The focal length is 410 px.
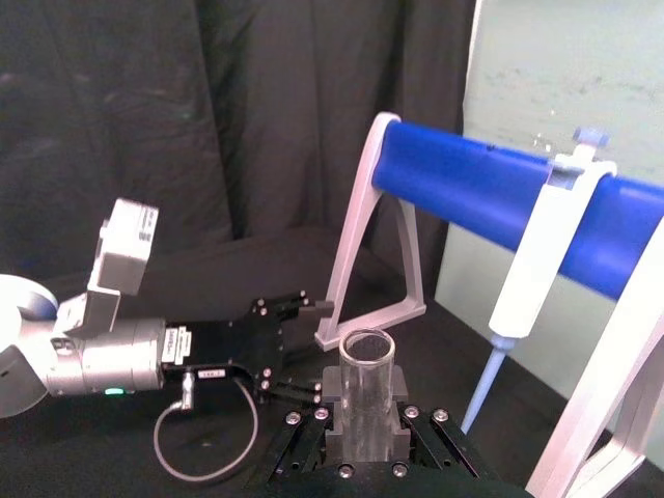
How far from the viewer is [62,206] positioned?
63.8cm

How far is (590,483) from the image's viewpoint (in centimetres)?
34.8

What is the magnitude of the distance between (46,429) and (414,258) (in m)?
0.448

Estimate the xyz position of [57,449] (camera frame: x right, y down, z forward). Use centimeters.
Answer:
(-26.0, 19.0, 38.5)

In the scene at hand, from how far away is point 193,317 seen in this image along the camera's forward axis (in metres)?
0.581

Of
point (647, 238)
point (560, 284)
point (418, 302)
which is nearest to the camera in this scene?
point (647, 238)

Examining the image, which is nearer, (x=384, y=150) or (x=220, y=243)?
(x=384, y=150)

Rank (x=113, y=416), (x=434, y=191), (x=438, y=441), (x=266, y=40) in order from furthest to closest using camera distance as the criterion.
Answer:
1. (x=266, y=40)
2. (x=113, y=416)
3. (x=434, y=191)
4. (x=438, y=441)

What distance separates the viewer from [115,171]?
2.114ft

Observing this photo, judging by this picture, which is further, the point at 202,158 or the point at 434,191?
the point at 202,158

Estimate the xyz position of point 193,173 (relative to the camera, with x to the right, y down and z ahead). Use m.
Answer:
(-0.238, -0.132, 0.704)

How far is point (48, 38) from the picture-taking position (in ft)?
1.760

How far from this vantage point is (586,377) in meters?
0.253

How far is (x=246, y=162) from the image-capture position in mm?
757

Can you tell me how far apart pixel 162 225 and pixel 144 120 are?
0.593 ft

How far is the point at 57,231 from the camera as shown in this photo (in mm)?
653

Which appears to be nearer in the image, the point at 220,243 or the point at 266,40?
the point at 266,40

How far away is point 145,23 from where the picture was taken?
1.877ft

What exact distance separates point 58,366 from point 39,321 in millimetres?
53

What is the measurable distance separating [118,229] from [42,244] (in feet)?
1.818

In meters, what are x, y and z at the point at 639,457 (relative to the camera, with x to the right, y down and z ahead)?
(0.277, 0.186, 0.365)

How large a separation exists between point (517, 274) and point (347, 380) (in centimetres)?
17.8

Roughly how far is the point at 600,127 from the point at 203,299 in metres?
0.667
